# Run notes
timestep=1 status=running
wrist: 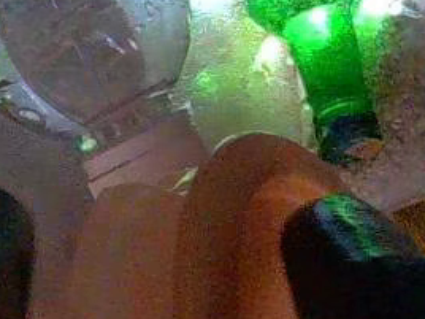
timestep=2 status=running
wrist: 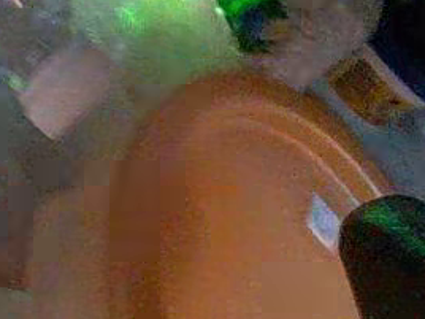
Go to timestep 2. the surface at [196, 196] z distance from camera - 6.5 inches
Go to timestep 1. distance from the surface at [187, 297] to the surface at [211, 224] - 0.6 inches
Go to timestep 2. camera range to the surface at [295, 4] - 13.9 inches
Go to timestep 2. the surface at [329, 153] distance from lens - 8.5 inches
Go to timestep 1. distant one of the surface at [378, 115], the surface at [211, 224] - the surface at [378, 115]
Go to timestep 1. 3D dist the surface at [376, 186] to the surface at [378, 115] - 1.4 inches
